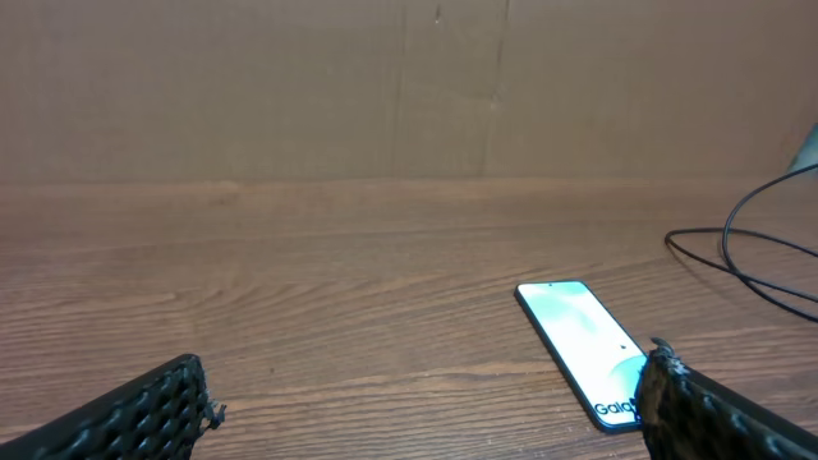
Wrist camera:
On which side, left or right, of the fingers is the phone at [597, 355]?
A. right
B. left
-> A.
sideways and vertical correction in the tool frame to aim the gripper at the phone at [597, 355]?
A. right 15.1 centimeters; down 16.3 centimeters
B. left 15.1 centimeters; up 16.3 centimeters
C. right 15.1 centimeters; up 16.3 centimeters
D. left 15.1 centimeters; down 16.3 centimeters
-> A.
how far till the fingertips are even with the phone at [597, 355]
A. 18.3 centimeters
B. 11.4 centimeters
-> A.
